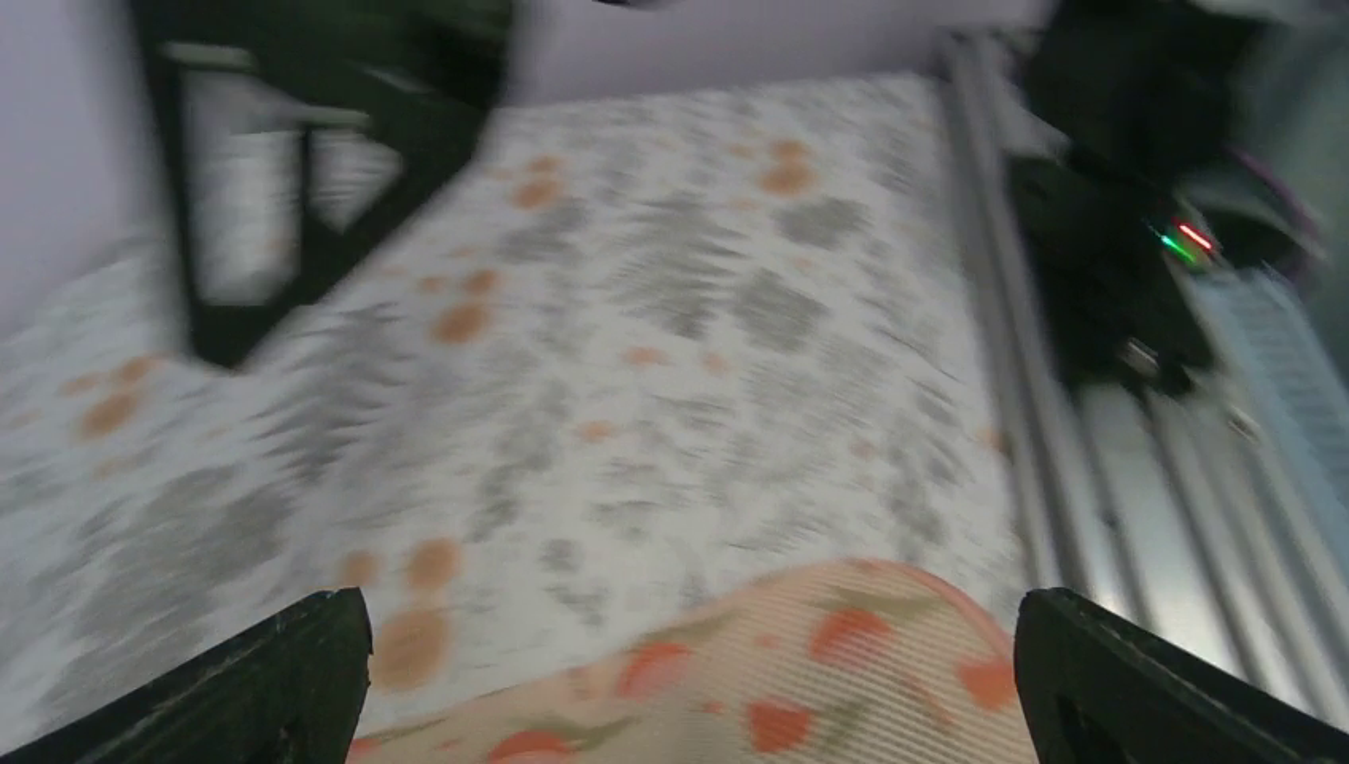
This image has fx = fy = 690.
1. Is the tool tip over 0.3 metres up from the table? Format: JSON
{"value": false}
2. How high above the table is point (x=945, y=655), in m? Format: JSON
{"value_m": 0.035}
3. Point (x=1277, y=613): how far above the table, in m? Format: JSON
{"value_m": 0.000}
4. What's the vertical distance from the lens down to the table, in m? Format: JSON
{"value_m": 0.285}
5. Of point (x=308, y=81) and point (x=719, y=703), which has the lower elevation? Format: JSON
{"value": "point (x=719, y=703)"}
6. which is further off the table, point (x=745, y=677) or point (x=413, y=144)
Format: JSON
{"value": "point (x=413, y=144)"}
